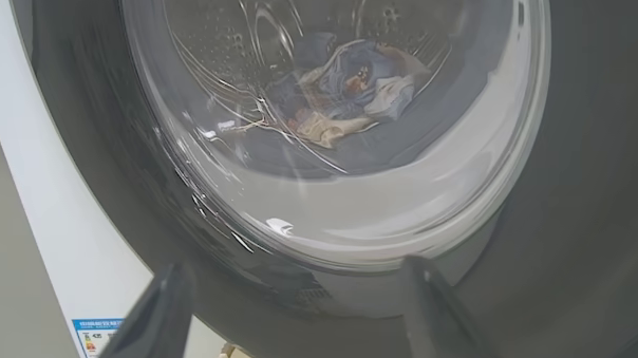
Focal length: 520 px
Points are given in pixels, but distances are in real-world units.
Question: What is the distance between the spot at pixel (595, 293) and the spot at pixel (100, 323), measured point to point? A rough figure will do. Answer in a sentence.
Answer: The segment joining the spot at pixel (595, 293) and the spot at pixel (100, 323) has a length of 0.50 meters.

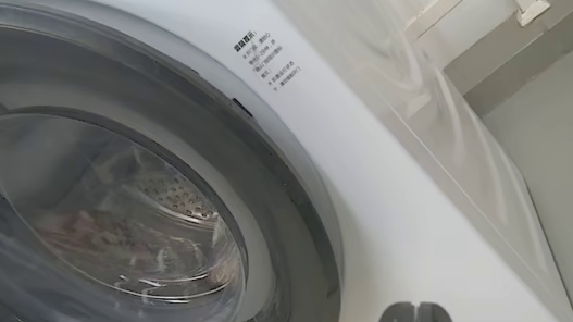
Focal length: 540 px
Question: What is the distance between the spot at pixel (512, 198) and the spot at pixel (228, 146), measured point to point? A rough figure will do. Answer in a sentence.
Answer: The segment joining the spot at pixel (512, 198) and the spot at pixel (228, 146) has a length of 0.40 meters.

